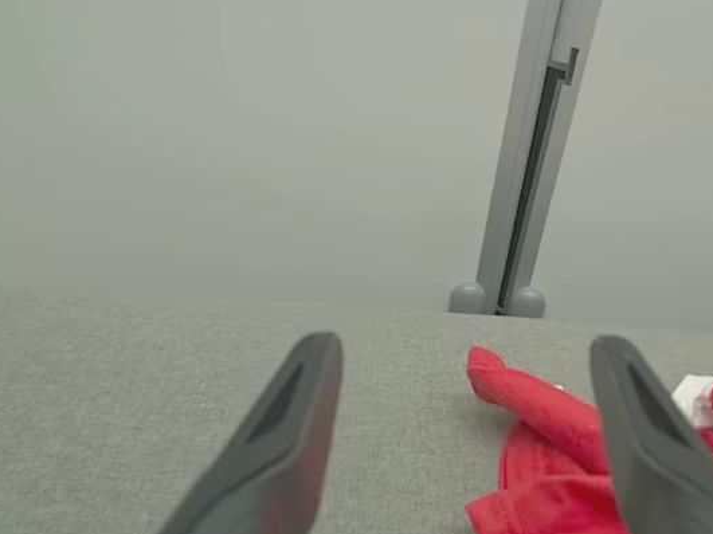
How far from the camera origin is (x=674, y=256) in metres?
0.70

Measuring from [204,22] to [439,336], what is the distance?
397mm

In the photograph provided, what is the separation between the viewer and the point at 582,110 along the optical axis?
64.1 cm

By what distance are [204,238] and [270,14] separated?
9.20 inches

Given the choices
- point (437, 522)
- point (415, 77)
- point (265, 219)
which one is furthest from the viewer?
point (265, 219)

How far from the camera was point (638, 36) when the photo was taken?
606mm

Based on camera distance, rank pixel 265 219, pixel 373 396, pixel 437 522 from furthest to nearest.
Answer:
pixel 265 219
pixel 373 396
pixel 437 522

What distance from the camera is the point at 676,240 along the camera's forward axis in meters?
0.69

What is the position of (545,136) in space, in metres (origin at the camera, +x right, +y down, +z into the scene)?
(0.192, -0.134, 0.658)

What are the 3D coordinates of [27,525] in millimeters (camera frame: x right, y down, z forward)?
(-114, 91, 246)

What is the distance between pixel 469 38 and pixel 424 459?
0.46 m

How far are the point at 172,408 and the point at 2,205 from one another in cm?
50.2

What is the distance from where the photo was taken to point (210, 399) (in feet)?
1.04

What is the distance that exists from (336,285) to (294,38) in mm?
254

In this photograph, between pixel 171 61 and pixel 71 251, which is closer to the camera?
pixel 171 61

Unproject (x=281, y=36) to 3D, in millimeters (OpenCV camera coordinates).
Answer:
(-65, -207, 630)

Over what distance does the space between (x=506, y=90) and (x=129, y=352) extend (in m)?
0.44

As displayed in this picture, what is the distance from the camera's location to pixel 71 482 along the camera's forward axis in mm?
266

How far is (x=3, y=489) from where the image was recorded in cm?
26.2

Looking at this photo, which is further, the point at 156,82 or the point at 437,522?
the point at 156,82

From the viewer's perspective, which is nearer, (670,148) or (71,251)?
(670,148)

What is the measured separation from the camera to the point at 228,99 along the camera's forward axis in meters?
0.66

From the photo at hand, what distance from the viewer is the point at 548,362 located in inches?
14.36
